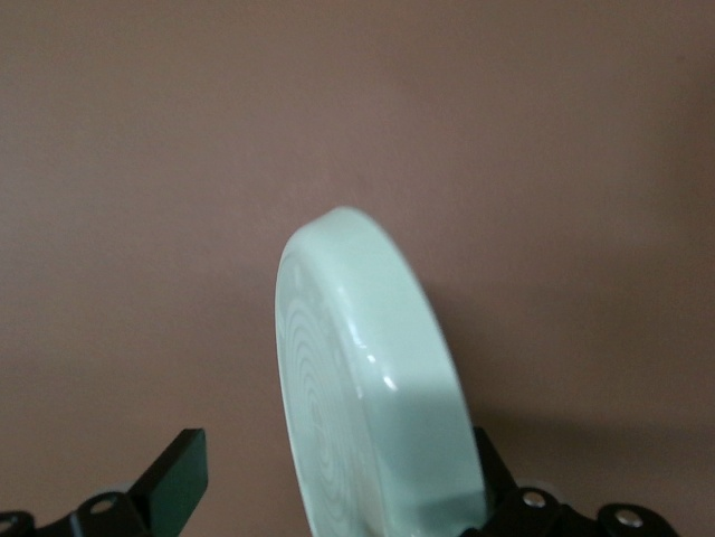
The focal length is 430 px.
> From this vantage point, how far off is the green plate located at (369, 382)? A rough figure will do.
11 cm
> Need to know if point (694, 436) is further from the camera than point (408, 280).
yep
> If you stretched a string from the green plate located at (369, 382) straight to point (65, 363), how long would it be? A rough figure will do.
28 cm
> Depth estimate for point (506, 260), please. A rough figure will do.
27 cm
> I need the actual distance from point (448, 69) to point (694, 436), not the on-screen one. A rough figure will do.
27 cm
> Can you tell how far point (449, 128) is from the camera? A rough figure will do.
28 cm
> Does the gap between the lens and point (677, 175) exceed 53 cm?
nope
